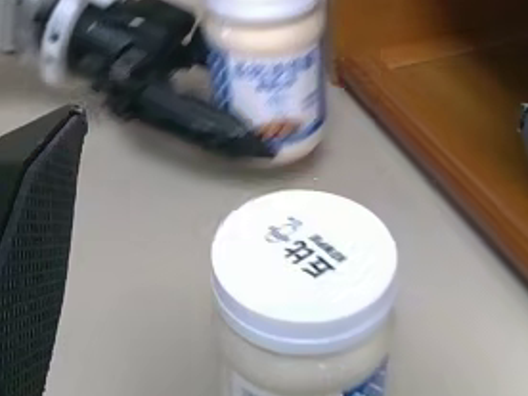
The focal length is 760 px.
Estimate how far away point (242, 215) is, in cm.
22.9
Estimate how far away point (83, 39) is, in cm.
36.2
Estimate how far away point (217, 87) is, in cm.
35.5
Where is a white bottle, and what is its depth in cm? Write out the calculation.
Position in the image: (301, 259)
Edge pixels: (217, 328), (389, 328)
Apparent span = 389 - 217 = 172 px
True span: about 4.8 cm
Distance = focal length * true span / apparent span = 760 * 4.8 / 172 = 21.2 cm
